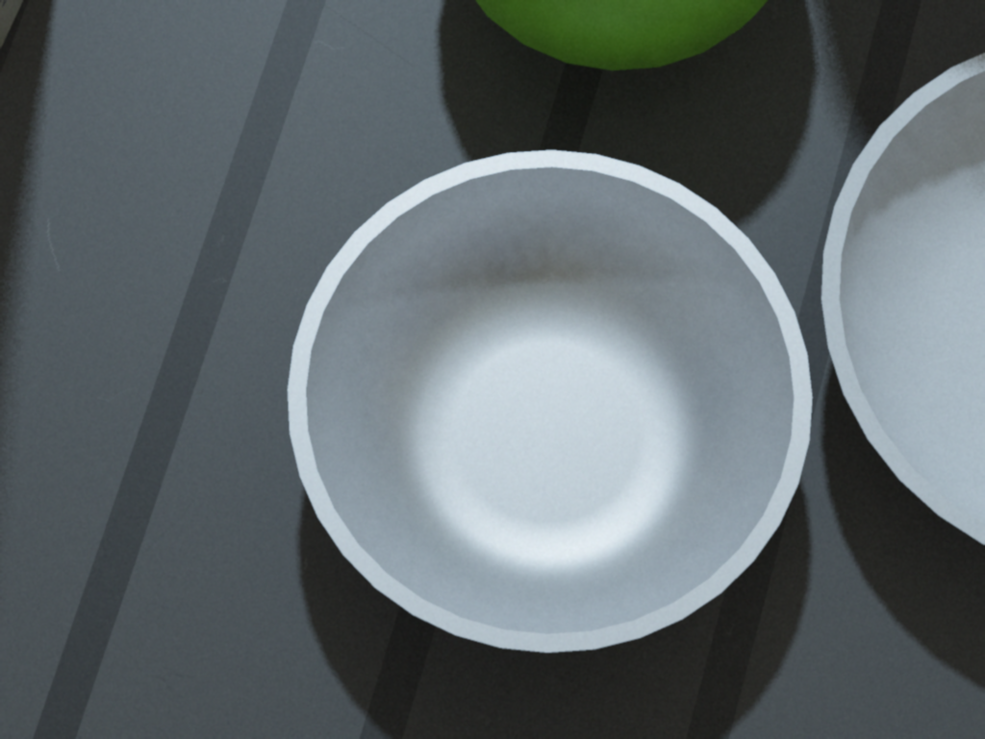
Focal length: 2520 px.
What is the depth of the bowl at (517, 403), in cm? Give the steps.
Real span: about 8.7 cm
Endpoints: (289, 418), (810, 384)
Span in pixels = sqrt((810 - 289)^2 + (418 - 384)^2) = 522 px
Distance = focal length * real span / span in pixels = 2520 * 8.7 / 522 = 42.0 cm
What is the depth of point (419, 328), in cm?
44.3
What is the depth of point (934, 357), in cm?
44.5
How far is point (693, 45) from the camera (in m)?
0.436
